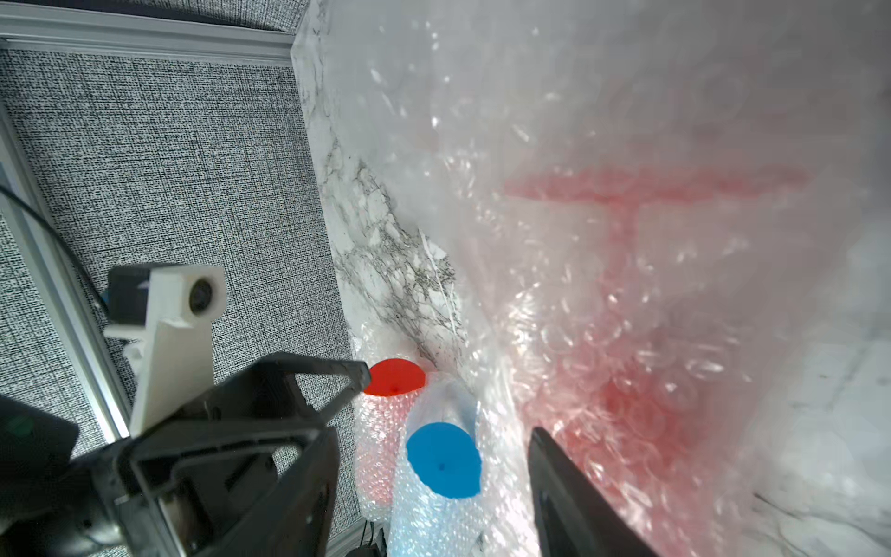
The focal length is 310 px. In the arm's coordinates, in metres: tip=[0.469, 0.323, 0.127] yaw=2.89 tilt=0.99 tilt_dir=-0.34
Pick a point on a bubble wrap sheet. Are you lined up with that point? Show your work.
Bubble wrap sheet: pixel (382, 412)
Spot straight below the gripper: (629, 332)
Error right in the picture ≈ -0.170 m
Error up in the picture ≈ -0.156 m
Picture right, in the arm's axes = (cos(yaw), sin(yaw)) = (cos(2.89), sin(2.89)) = (-0.969, 0.249)
Picture up, in the arm's axes = (-sin(yaw), cos(yaw)) = (-0.249, -0.969)
Move = error right × picture right + error up × picture up = -0.170 × (-0.969, 0.249) + (-0.156) × (-0.249, -0.969) = (0.204, 0.109) m
Target = tip + move = (0.469, 0.323) + (0.204, 0.109) = (0.673, 0.432) m
Distance to move = √(0.204² + 0.109²) = 0.231 m
Lined up (within 0.02 m)? 0.231 ≥ 0.02, so no
